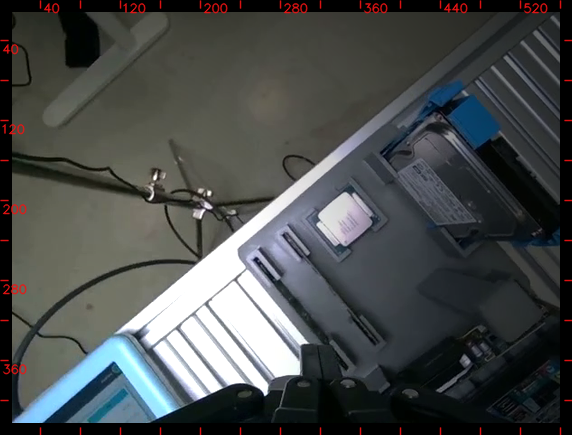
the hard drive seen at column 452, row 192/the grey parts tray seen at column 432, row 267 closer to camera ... The hard drive.
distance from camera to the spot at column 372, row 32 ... 1.24 m.
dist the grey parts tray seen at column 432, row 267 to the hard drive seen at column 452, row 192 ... 0.12 m.
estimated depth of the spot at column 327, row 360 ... 0.13 m.
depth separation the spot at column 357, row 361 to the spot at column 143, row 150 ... 0.91 m.
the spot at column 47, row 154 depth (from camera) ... 1.28 m.
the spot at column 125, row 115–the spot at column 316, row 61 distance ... 0.71 m.
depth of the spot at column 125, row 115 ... 1.28 m.
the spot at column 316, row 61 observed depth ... 1.25 m.
